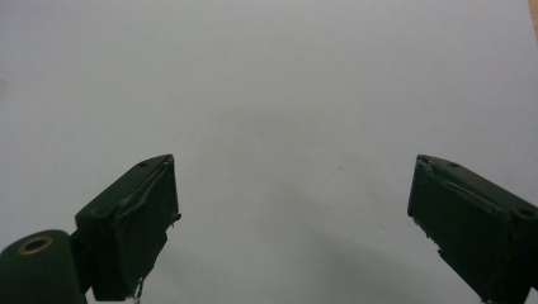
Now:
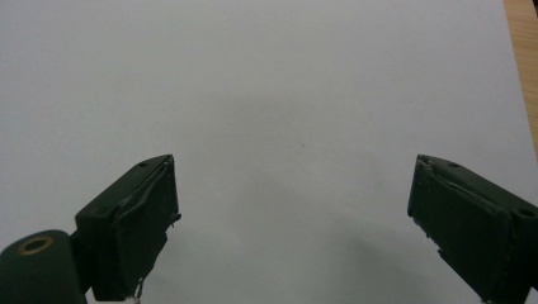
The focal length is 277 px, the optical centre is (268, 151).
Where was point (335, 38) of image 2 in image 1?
[369, 67]
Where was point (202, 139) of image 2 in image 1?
[245, 158]
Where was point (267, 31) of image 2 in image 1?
[304, 57]
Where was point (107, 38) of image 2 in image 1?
[157, 59]
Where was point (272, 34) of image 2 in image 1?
[309, 61]
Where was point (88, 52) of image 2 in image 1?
[140, 71]
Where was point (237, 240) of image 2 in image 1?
[278, 254]
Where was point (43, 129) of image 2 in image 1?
[102, 141]
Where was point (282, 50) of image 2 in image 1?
[319, 76]
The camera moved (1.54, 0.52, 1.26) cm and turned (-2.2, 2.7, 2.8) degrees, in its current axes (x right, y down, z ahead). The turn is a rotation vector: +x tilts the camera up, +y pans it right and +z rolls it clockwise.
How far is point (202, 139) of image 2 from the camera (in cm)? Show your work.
Same point in image 1: (245, 158)
Lens distortion: small
With the camera's turn undone = (245, 158) rotated by (2.2, -2.7, -2.8) degrees = (232, 149)
Shift in x = 232 - 202 = 30 px
Pixels from centre = 232 - 268 = -36 px
Depth = (focal length · move right - pixels from centre · move ahead) / shift = (277 · 1.54 - (-36) · 1.26) / 30 = (426.58 - (-45.36)) / 30 = 471.94 / 30 = 15.7 cm
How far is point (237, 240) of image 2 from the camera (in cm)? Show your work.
Same point in image 1: (278, 254)
Lens distortion: small
With the camera's turn undone = (278, 254) rotated by (2.2, -2.7, -2.8) degrees = (270, 242)
Shift in x = 270 - 237 = 33 px
Pixels from centre = 270 - 268 = 2 px
Depth = (focal length · move right - pixels from centre · move ahead) / shift = (277 · 1.54 - 2 · 1.26) / 33 = (426.58 - 2.52) / 33 = 424.06 / 33 = 12.9 cm
